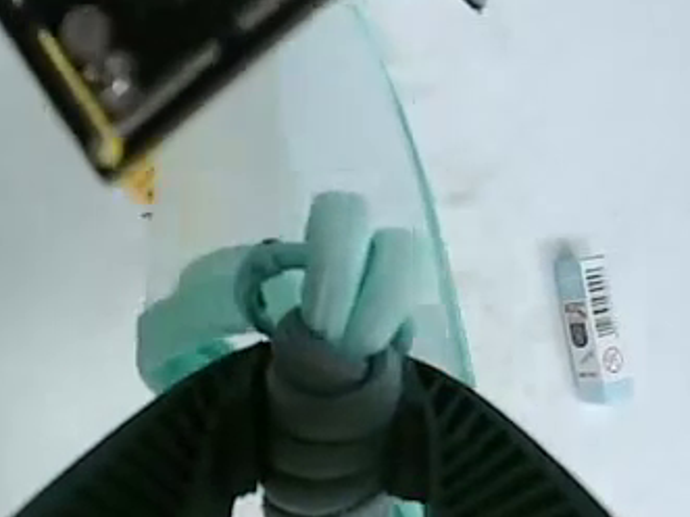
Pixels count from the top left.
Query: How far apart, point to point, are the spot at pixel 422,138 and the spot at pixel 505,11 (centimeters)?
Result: 7.2 centimeters
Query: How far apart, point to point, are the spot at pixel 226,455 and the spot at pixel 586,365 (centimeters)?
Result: 27.9 centimeters
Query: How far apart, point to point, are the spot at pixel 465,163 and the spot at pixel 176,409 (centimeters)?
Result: 25.8 centimeters
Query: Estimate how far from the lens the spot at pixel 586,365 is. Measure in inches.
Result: 14.7 inches
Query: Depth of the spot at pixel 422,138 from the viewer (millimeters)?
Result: 354 millimeters
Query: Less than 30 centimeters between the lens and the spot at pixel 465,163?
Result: No
